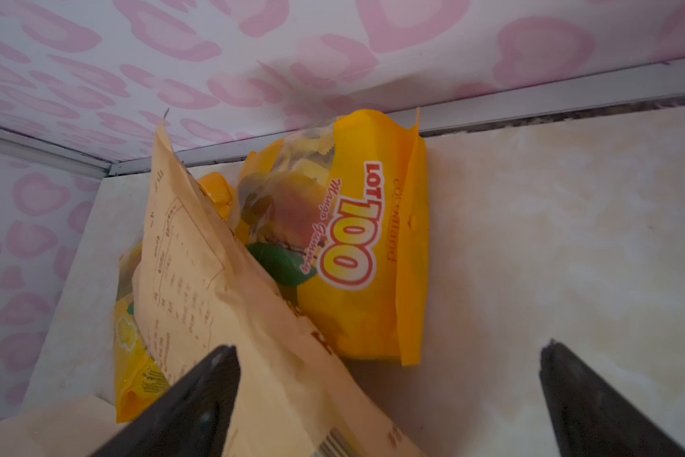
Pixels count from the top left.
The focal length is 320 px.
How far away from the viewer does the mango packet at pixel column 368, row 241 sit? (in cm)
approximately 16.5 cm
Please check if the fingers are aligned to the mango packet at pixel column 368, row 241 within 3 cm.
yep
